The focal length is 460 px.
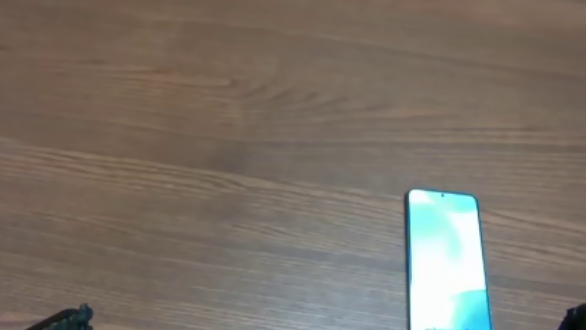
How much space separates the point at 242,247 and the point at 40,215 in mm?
192

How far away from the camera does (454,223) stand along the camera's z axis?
1.484 feet

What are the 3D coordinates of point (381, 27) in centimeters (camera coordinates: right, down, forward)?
(11.6, -18.0, 59.6)

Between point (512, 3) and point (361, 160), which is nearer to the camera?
point (361, 160)

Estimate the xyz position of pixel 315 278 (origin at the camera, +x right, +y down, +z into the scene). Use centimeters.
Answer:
(2.1, 10.6, 42.3)

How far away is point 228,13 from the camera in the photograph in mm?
588

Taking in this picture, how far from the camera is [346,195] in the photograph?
469 millimetres

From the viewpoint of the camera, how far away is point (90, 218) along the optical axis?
437 mm

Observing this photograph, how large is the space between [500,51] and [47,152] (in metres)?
0.554

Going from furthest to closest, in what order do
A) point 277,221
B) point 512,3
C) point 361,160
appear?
point 512,3
point 361,160
point 277,221

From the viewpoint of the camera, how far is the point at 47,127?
19.05 inches

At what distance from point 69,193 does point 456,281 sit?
38.0cm

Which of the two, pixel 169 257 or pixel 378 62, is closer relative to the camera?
pixel 169 257

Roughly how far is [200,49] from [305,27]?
13.6cm

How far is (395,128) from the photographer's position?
0.516 metres

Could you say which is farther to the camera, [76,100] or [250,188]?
[76,100]

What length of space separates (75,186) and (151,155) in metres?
0.077

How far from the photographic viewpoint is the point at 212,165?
1.560ft

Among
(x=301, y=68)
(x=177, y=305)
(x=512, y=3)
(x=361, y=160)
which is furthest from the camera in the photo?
(x=512, y=3)

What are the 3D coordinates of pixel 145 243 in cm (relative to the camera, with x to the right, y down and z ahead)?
(-13.7, 7.3, 42.8)

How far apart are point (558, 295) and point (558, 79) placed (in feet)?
0.956

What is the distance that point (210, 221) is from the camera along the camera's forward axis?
0.444 meters

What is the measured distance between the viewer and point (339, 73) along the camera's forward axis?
0.551 meters
